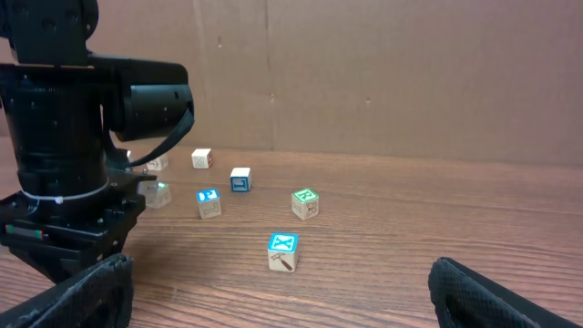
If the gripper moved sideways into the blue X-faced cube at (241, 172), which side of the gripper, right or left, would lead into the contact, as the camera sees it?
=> Left.
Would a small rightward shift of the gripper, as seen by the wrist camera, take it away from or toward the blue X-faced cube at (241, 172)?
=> Away from.
